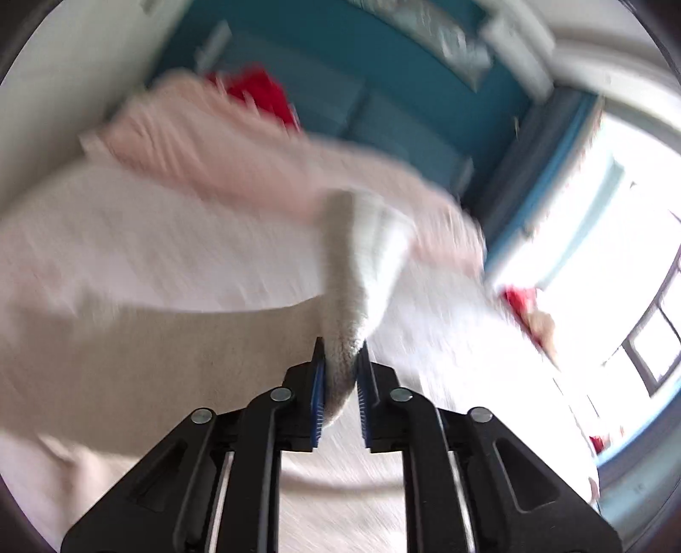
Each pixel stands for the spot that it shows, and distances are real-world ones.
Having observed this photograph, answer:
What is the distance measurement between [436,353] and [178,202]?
679 mm

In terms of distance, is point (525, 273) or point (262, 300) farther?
point (525, 273)

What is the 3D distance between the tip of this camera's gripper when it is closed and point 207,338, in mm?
244

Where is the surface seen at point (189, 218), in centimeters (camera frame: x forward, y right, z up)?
(46.8, -31.1, 11.9)

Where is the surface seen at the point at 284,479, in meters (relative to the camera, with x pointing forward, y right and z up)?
(0.210, -0.058, -0.214)

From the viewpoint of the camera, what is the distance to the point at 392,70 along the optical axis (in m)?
1.277

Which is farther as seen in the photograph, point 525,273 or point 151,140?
point 525,273

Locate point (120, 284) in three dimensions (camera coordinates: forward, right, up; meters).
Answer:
(0.271, -0.306, -0.012)

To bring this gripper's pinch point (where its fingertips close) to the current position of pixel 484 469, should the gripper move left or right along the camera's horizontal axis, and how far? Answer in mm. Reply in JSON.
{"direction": "right", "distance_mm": 35}

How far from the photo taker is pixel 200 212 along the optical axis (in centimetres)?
51.0

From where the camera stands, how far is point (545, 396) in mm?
693

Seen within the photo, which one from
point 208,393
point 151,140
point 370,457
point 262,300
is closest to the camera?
point 208,393

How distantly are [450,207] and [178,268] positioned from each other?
1338mm

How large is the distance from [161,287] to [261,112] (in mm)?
847

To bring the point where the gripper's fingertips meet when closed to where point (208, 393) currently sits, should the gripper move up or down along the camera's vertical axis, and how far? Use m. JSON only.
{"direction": "down", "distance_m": 0.096}

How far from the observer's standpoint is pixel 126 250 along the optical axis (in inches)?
12.39

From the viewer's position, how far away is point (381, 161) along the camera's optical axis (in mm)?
1135

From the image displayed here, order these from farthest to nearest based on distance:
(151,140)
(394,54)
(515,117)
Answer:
(515,117)
(394,54)
(151,140)

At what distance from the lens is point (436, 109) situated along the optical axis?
1.480m

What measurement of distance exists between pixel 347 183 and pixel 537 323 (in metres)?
1.707

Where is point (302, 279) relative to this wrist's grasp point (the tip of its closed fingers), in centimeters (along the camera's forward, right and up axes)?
(39.0, -7.3, 2.9)

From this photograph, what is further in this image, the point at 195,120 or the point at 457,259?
the point at 457,259

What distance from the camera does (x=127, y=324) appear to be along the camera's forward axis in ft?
0.793

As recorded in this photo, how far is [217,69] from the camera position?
98.2cm

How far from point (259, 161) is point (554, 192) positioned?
2048mm

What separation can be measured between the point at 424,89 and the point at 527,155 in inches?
39.50

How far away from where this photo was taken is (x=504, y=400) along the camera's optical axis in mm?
538
